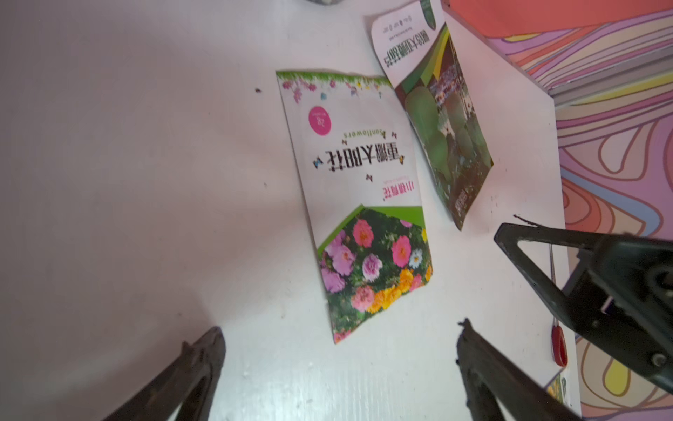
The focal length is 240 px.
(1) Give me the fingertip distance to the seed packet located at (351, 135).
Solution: Around 4.4 in
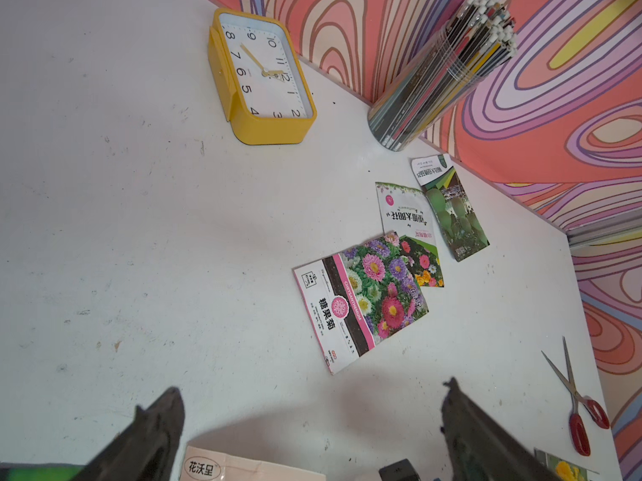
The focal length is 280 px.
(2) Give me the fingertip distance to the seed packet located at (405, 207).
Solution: Around 15.2 in
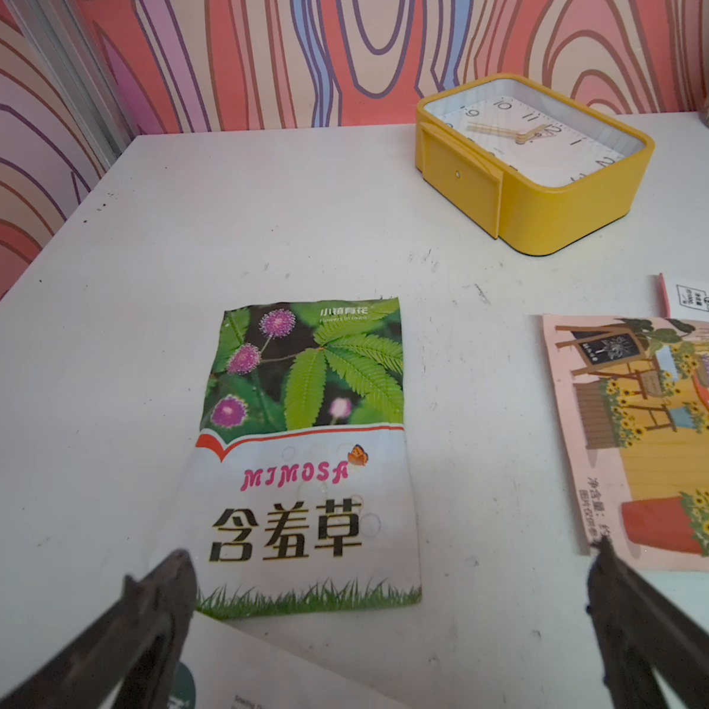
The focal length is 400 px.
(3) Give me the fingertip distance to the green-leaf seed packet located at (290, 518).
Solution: Around 3.2 in
